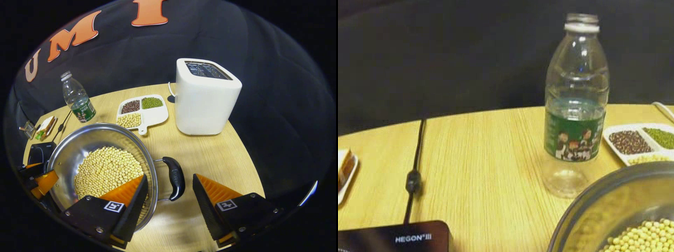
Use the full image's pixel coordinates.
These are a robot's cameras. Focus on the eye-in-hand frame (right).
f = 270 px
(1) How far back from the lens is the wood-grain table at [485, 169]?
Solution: 382 mm
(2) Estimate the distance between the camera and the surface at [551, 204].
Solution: 306 mm
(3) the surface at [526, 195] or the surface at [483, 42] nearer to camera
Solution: The surface at [526, 195]
